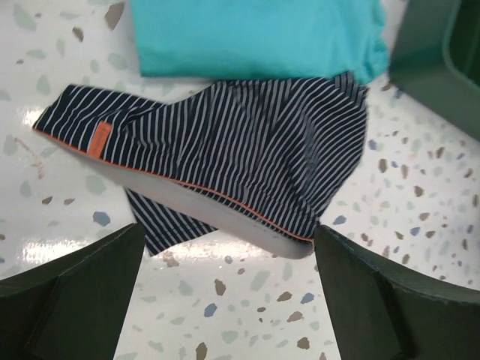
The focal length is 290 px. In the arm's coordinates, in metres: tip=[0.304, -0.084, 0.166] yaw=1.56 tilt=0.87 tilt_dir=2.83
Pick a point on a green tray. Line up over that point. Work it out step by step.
Green tray: at (436, 56)
Spot straight below the gripper: (183, 202)
Offset right in the picture ≈ 0.252 m
Offset up in the picture ≈ 0.155 m
Picture right, in the arm's axes = (cos(yaw), sin(yaw)) = (cos(1.56), sin(1.56)) = (0.011, 1.000)
Picture up, in the arm's axes = (-sin(yaw), cos(yaw)) = (-1.000, 0.011)
Move = offset right * picture right + offset up * picture up = 0.252 * (0.011, 1.000) + 0.155 * (-1.000, 0.011) = (-0.152, 0.254) m
Goal = tip + move = (0.304, -0.084) + (-0.152, 0.254) = (0.152, 0.170) m
Distance to move = sqrt((-0.152)^2 + 0.254^2) = 0.296 m
Already lined up (within 0.02 m)? 0.296 >= 0.02, so no
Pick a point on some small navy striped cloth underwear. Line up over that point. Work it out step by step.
Small navy striped cloth underwear: at (268, 149)
Spot straight below the gripper: (183, 202)
Offset right in the picture ≈ 0.087 m
Offset up in the picture ≈ 0.055 m
Picture right, in the arm's axes = (cos(yaw), sin(yaw)) = (cos(1.56), sin(1.56)) = (0.011, 1.000)
Picture up, in the arm's axes = (-sin(yaw), cos(yaw)) = (-1.000, 0.011)
Move = offset right * picture right + offset up * picture up = 0.087 * (0.011, 1.000) + 0.055 * (-1.000, 0.011) = (-0.054, 0.088) m
Goal = tip + move = (0.304, -0.084) + (-0.054, 0.088) = (0.250, 0.004) m
Distance to move = sqrt((-0.054)^2 + 0.088^2) = 0.103 m
Already lined up (within 0.02 m)? 0.103 >= 0.02, so no
